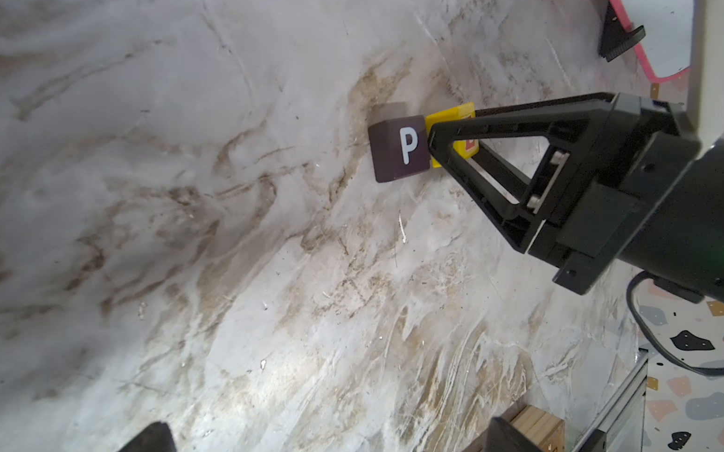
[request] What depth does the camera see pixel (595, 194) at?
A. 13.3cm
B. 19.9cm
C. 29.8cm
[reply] A
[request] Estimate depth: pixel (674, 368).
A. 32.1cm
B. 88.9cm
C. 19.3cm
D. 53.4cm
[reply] D
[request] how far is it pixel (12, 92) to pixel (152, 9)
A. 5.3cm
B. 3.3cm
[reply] A
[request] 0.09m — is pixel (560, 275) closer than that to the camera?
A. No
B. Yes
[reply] A
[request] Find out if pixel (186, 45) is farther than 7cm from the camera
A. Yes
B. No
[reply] A
